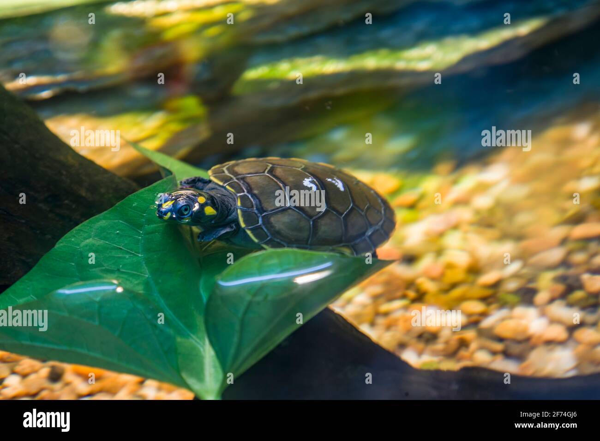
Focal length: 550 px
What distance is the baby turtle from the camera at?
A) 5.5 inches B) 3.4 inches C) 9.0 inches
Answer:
A
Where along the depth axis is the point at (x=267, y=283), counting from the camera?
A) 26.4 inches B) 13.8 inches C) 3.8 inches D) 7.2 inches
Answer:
C
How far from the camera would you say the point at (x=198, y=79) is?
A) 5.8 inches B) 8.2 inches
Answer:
B
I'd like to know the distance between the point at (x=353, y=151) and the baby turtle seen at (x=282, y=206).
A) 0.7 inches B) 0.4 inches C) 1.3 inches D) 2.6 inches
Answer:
D
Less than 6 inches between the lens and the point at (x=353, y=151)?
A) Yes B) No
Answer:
B
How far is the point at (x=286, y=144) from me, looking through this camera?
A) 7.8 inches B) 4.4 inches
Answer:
A
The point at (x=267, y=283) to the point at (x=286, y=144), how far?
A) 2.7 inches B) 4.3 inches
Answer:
B
